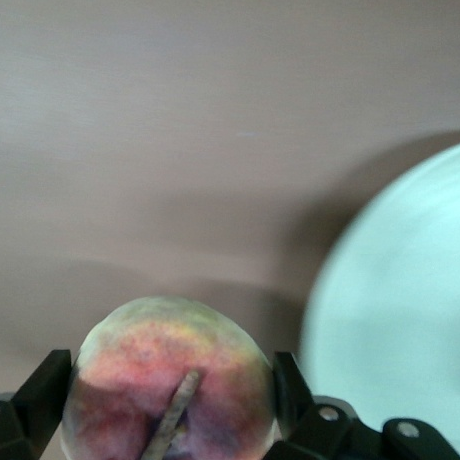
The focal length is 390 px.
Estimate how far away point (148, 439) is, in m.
0.122
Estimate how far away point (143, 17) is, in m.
0.204
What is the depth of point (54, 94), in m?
0.211
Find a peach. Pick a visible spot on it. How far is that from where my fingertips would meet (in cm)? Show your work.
Where the fingertips would meet: pixel (175, 364), depth ≈ 16.4 cm
Peach: pixel (136, 356), depth ≈ 12.9 cm
Forward = object depth - fingertip depth = 12.9 - 16.4 = -3.5 cm
Right of the fingertips ≈ -1.1 cm
Down from the fingertips ≈ -1.5 cm
Straight-line distance = sqrt(forward^2 + right^2 + down^2) = sqrt((-3.5)^2 + (-1.1)^2 + (-1.5)^2) = 4.0 cm
